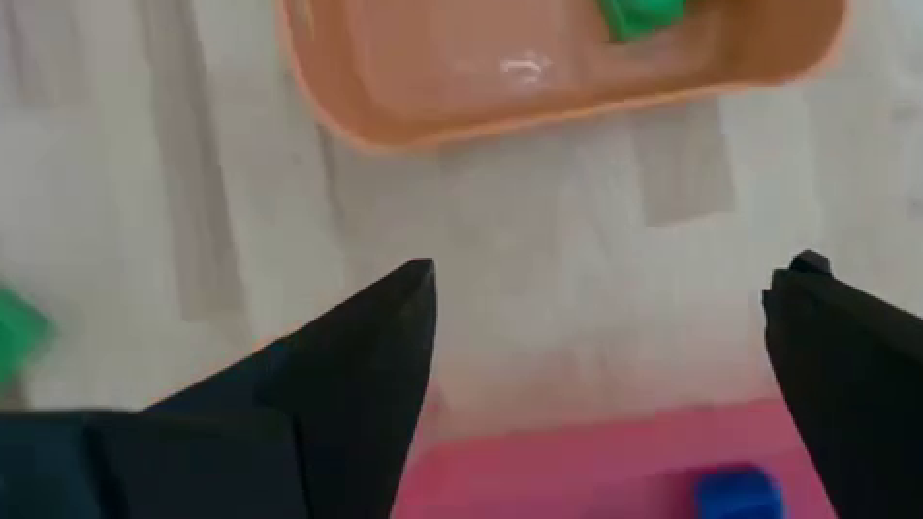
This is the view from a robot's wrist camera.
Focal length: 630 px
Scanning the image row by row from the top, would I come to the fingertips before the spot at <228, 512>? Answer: Yes.
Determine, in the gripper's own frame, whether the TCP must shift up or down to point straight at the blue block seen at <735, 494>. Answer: Down.
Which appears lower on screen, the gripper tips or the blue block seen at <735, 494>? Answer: The blue block seen at <735, 494>.
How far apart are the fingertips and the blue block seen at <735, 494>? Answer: 0.213 metres.
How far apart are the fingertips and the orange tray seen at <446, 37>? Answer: 0.197 metres.
